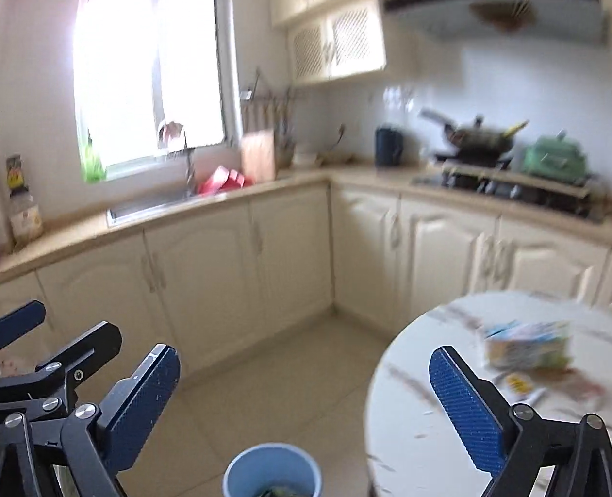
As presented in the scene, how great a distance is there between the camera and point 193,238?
1.063 meters

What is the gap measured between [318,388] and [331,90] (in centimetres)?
188.6

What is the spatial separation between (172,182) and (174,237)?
56.6 centimetres

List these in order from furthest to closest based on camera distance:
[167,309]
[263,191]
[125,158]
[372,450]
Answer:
[125,158], [263,191], [167,309], [372,450]

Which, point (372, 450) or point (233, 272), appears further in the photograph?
point (233, 272)

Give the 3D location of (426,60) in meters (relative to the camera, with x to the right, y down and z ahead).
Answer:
(0.672, -1.055, 1.337)

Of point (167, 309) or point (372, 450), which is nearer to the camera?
point (372, 450)

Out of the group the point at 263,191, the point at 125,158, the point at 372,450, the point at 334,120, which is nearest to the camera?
the point at 372,450

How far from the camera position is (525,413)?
0.060 m

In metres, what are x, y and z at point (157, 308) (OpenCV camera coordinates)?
(-0.565, 0.224, 1.023)

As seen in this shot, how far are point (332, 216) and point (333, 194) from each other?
114 mm

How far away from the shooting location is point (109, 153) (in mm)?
1334

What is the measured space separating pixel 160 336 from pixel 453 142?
138.1 centimetres

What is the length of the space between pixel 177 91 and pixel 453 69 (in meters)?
1.558

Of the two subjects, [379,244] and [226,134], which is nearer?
[379,244]

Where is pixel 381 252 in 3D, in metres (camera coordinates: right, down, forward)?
(0.331, 0.015, 1.293)

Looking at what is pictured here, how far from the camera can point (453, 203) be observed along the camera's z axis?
95.0cm

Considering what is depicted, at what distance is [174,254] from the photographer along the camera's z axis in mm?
1027

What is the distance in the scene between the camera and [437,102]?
4.546ft

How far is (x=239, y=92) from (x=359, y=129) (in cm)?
80.8

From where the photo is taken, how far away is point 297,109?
1862 mm

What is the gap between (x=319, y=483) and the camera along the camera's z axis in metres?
0.602

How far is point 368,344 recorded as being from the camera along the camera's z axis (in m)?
1.460
